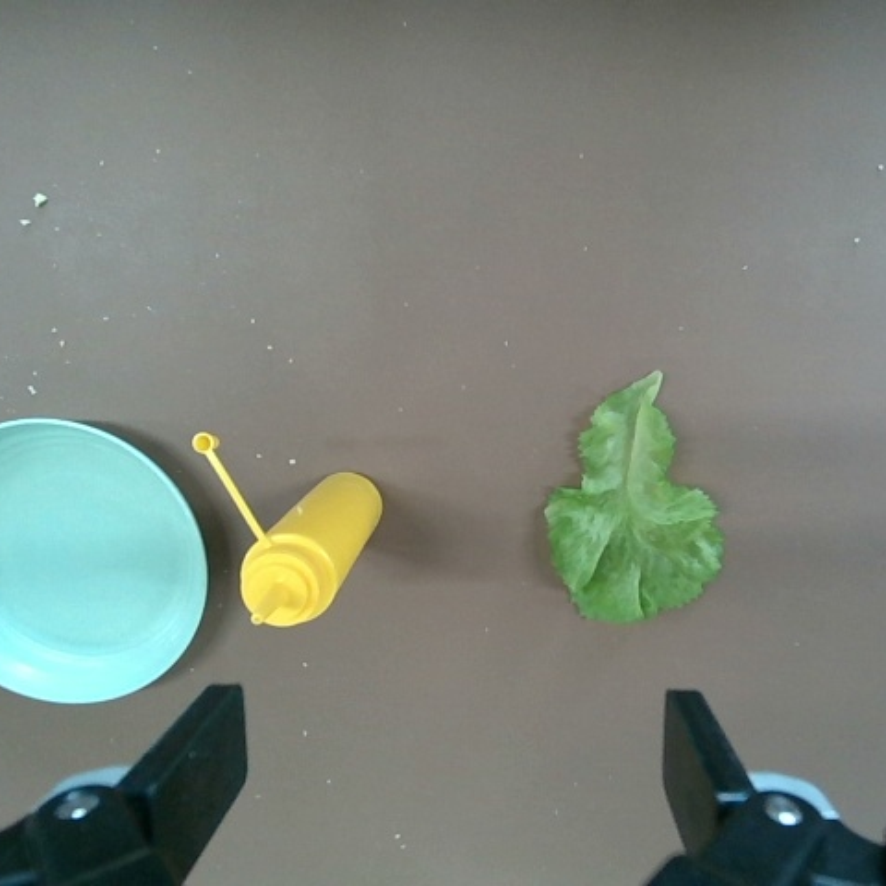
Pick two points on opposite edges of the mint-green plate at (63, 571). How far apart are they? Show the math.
Actual span: about 19.6 cm
Edges: (59, 421), (59, 702)
Span in the image = 702 - 421 = 281 px
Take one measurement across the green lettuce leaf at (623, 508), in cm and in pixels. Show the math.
Actual span: about 13.8 cm
Edges: (590, 426), (664, 607)
Span in the image = sqrt((664 - 590)^2 + (607 - 426)^2) = 196 px
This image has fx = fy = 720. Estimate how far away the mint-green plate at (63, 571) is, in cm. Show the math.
Distance from the camera = focal length * actual span / span in the image = 720 * 19.6 / 281 = 50.2 cm
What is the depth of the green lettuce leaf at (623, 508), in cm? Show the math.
Distance from the camera = focal length * actual span / span in the image = 720 * 13.8 / 196 = 50.7 cm
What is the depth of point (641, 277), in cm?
46.0
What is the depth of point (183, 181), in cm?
44.9
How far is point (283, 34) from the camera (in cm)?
43.3
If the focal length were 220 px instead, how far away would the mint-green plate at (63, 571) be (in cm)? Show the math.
Distance from the camera = focal length * actual span / span in the image = 220 * 19.6 / 281 = 15.3 cm
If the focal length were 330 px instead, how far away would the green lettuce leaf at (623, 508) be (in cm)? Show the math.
Distance from the camera = focal length * actual span / span in the image = 330 * 13.8 / 196 = 23.2 cm
